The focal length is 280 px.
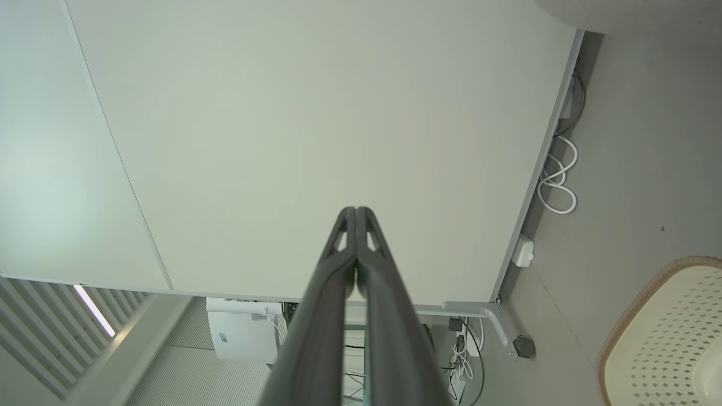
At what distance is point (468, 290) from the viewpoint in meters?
0.938

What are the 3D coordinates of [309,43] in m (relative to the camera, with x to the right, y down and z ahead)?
(-0.106, -0.341, 0.595)

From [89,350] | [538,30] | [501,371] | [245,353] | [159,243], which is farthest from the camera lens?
[89,350]

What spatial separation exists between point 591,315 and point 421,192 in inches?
18.97

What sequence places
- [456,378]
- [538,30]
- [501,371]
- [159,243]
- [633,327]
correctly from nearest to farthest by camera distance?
[633,327]
[538,30]
[159,243]
[501,371]
[456,378]

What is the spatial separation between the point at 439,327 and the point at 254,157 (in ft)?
5.749

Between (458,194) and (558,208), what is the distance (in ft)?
0.877

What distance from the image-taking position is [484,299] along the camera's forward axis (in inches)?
37.67

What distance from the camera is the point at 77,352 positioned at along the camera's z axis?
2372mm

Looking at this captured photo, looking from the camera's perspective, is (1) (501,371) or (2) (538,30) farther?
(1) (501,371)

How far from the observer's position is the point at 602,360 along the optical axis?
0.384 meters

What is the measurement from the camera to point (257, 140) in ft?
2.316

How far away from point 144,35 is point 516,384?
1435 mm

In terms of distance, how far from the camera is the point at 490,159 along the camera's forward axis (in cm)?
70.5

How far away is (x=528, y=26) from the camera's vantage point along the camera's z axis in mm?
561

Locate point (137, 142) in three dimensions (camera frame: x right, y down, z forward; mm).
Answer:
(-584, -153, 714)

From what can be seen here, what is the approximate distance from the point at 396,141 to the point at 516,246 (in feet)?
1.751

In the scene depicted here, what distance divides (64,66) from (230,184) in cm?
47.5

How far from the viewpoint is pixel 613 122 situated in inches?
21.87

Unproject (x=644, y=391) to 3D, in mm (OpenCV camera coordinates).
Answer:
(424, 284, 372)

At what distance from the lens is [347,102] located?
0.654 m

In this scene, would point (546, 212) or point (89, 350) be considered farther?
point (89, 350)

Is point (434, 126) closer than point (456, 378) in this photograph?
Yes
